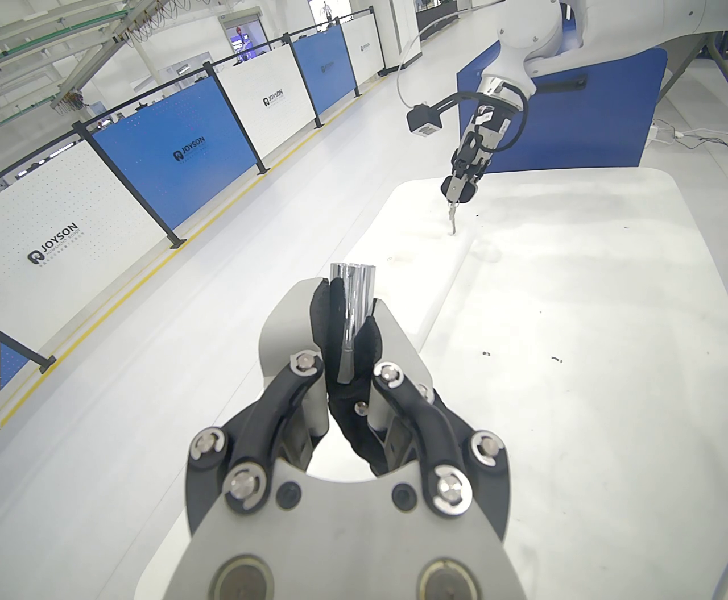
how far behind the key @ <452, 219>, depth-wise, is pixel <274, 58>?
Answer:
It's 2.72 m deeper.
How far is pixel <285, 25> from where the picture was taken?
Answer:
Roughly 4.48 m from the viewpoint.
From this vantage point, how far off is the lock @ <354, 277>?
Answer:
Roughly 0.12 m from the viewpoint.
